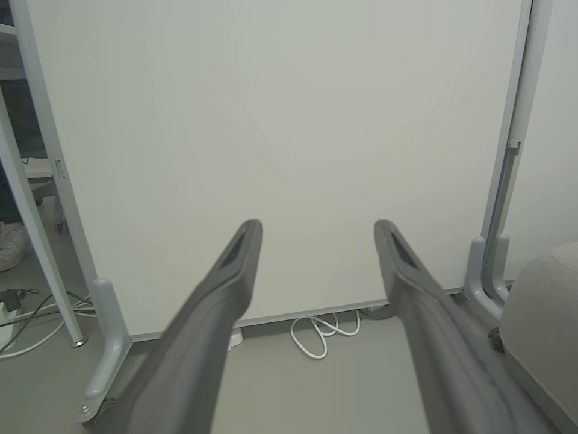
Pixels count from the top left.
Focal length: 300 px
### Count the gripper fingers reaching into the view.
Two gripper fingers

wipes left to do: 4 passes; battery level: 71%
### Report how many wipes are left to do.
4 passes

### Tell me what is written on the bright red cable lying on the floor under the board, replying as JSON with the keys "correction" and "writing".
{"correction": "The cable under the board is white, not red.", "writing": null}

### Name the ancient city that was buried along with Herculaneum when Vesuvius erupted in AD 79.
The city was Pompeii.

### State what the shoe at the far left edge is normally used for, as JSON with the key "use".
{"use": "worn on the foot to protect it while walking"}

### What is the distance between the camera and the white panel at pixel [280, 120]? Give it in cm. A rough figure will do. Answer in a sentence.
The white panel at pixel [280, 120] is at a depth of 61 cm.

